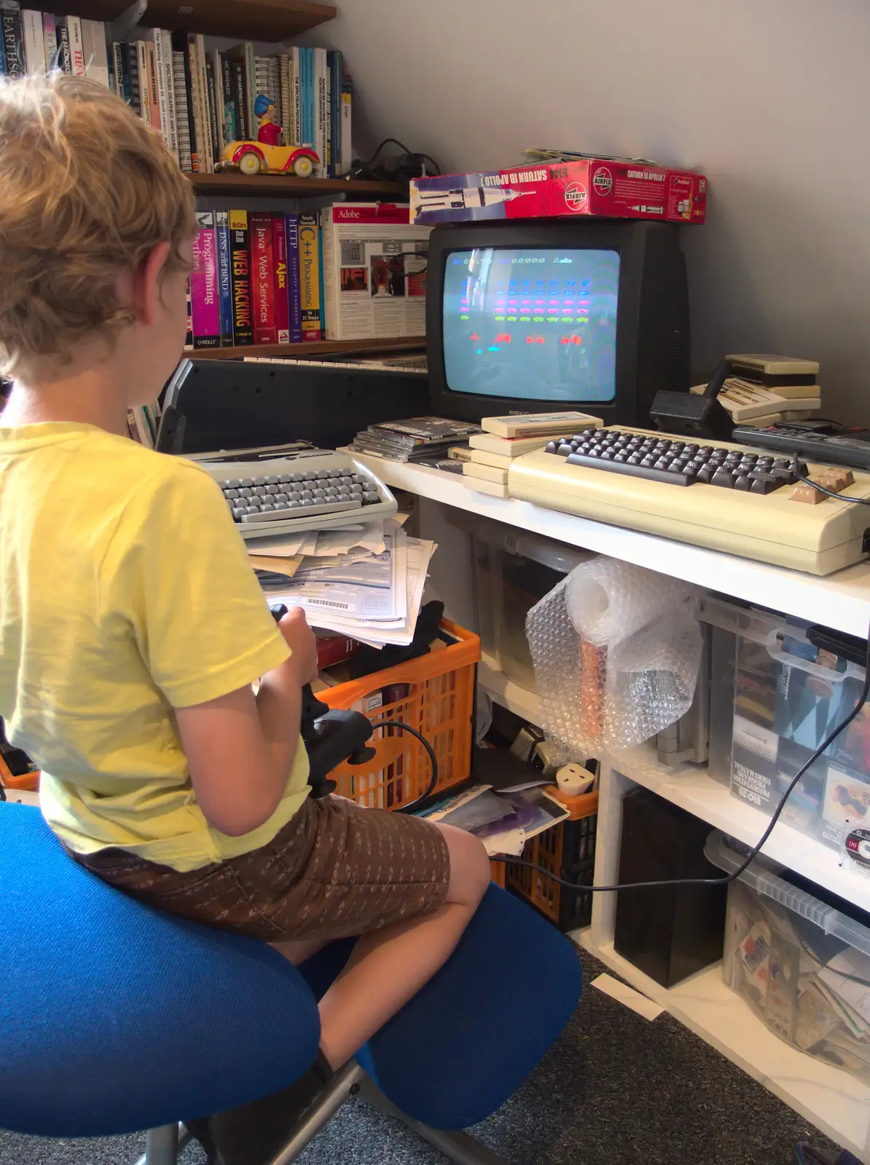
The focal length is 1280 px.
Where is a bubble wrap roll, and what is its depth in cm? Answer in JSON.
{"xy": [613, 656], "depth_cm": 166.8}
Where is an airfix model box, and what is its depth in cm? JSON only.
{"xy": [562, 192], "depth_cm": 175.0}
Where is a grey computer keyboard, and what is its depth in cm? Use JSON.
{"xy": [296, 491], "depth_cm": 176.3}
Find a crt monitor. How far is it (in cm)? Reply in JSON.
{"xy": [555, 318], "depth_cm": 184.0}
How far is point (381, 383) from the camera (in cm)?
204.6
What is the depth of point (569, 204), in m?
1.749
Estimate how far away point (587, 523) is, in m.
1.547
